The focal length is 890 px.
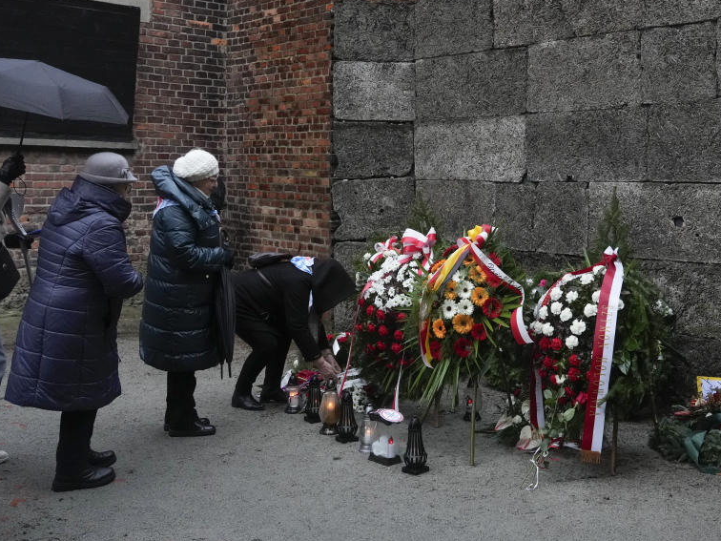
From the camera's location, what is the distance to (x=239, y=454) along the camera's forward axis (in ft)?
18.3

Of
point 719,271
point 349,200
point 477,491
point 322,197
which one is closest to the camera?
point 477,491

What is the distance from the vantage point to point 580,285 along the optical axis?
514 centimetres

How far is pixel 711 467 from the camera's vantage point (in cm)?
513

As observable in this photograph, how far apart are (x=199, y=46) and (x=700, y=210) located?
23.2ft

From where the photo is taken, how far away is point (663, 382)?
6.05 m

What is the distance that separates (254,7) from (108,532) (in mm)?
7777

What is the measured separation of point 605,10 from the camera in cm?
640

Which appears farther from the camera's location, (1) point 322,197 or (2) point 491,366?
(1) point 322,197

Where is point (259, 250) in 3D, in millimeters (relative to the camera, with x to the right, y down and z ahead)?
(-1232, -245, 10851)

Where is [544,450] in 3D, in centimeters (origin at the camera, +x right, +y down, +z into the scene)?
(106, 104, 512)

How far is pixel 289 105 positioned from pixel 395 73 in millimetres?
2667

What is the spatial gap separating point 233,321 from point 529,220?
265cm

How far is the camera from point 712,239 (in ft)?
19.6

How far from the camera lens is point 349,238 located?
26.2ft

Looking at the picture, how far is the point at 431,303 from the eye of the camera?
551cm

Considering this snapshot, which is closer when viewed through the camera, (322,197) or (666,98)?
(666,98)

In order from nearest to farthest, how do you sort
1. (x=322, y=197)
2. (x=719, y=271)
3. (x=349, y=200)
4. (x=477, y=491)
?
(x=477, y=491)
(x=719, y=271)
(x=349, y=200)
(x=322, y=197)

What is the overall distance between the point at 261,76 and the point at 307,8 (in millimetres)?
1137

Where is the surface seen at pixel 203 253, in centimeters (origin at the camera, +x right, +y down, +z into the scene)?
(-97, -11, 545)

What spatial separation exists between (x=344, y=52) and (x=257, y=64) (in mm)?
3201

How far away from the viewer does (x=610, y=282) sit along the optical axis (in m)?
5.00
